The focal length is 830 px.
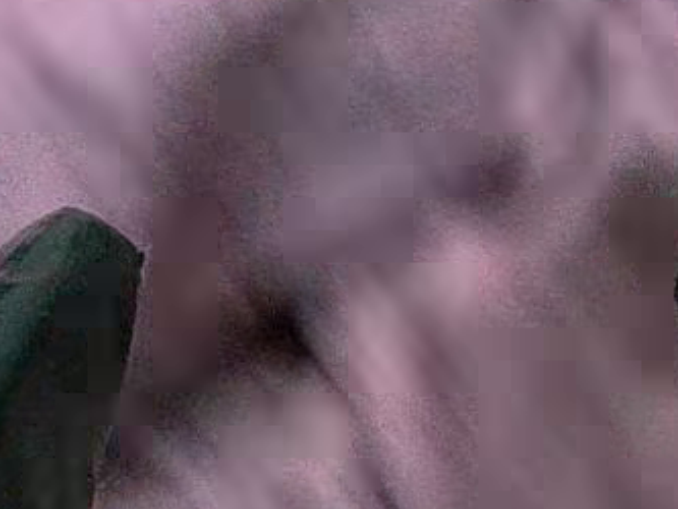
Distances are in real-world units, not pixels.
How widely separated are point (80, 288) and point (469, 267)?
0.06 meters

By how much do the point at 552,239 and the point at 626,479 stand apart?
3.7cm

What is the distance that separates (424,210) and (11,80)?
0.208 feet

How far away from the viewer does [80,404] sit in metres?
0.08

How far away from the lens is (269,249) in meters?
0.13

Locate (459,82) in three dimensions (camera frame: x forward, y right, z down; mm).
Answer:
(119, 17, -25)

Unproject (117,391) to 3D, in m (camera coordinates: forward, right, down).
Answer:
(0.093, -0.024, 0.015)

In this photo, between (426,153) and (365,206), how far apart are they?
0.01 metres

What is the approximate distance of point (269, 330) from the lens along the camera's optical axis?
14.2cm

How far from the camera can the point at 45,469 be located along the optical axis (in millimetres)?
72

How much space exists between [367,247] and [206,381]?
0.127 ft

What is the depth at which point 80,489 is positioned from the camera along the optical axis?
0.08 metres

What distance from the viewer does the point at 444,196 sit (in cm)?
12.5

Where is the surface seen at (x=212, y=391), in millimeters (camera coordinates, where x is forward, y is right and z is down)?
(146, -22, 24)

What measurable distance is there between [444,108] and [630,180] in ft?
0.09

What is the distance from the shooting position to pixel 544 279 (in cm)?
11.6

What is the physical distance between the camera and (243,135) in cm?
12.2

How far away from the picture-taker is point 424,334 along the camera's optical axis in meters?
0.12
